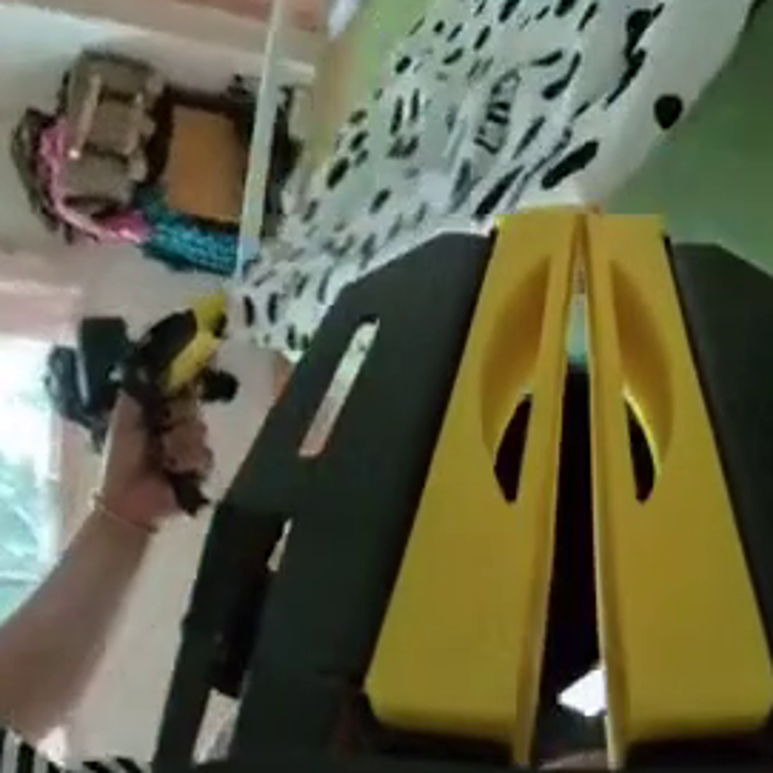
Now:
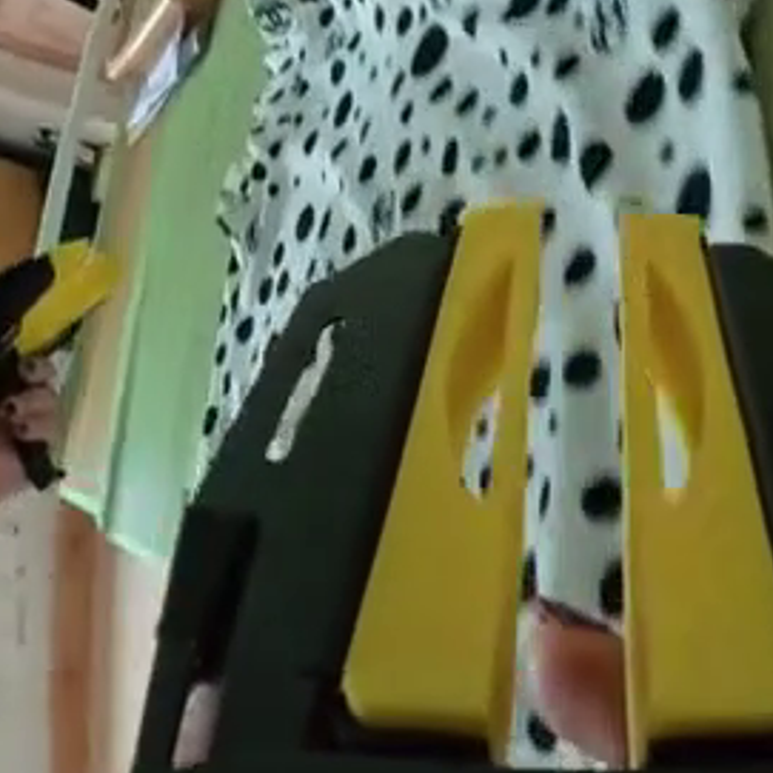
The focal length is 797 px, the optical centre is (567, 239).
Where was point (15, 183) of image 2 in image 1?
[213, 131]
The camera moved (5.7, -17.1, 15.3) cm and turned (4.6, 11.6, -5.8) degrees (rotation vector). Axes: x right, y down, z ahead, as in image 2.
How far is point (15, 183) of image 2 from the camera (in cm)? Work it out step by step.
Same point in image 1: (213, 131)
Lens distortion: too large to triangulate
Depth ≈ 228.9 cm
